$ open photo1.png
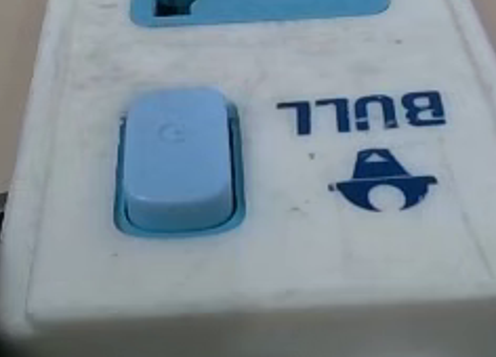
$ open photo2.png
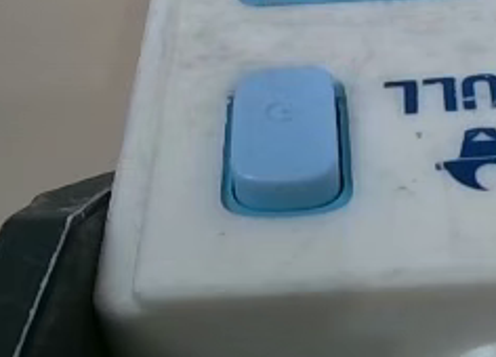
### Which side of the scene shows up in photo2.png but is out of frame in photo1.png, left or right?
left

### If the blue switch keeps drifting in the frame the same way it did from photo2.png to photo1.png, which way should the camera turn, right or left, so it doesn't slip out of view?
left

